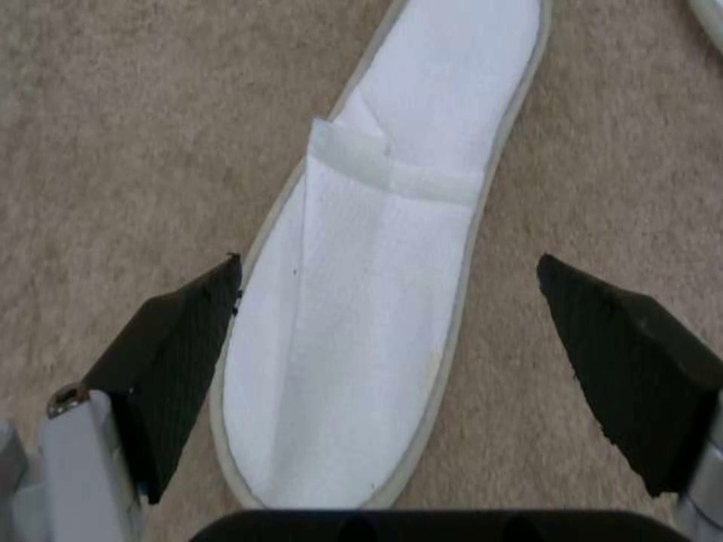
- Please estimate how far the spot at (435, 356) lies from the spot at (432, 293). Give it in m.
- 0.024 m.
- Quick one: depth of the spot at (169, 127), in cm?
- 22.0 cm.
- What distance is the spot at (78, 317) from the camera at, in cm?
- 19.9 cm.
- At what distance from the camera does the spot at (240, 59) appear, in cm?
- 22.9 cm.
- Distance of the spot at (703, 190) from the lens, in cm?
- 21.8 cm.
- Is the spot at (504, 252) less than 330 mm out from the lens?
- Yes.
